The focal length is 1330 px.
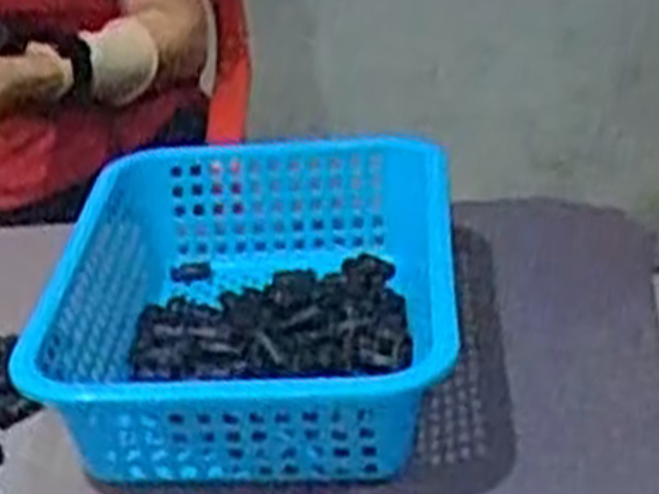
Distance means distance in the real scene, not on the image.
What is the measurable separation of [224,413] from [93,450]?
0.260 ft

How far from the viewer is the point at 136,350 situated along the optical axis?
2.603 feet

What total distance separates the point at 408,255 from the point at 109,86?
0.407 m

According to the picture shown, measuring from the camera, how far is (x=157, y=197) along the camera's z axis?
88.4 centimetres

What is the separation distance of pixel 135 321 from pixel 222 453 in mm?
163

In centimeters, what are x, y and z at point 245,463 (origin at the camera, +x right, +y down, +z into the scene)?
(-4.3, 11.0, 67.2)

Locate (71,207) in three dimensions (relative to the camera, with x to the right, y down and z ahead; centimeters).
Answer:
(-22.5, -3.5, 115.0)

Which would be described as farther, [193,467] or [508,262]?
[508,262]

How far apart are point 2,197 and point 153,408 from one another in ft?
1.798

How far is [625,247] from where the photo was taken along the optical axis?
973 millimetres

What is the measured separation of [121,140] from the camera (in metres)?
1.190

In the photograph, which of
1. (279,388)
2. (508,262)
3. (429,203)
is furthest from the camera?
(508,262)

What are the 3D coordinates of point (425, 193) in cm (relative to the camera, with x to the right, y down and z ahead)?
(6.0, -3.3, 84.4)

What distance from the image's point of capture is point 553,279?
953 mm

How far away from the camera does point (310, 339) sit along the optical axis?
30.10 inches

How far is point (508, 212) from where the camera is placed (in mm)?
950

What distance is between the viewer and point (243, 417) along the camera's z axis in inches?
25.50

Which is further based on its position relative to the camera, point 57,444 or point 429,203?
point 429,203

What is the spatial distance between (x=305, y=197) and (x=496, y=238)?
0.486ft

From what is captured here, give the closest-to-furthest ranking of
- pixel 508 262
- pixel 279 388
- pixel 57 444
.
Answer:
pixel 279 388, pixel 57 444, pixel 508 262

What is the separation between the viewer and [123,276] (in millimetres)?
815

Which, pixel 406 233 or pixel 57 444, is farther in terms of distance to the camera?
pixel 406 233

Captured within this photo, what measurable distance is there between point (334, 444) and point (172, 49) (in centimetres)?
58.4
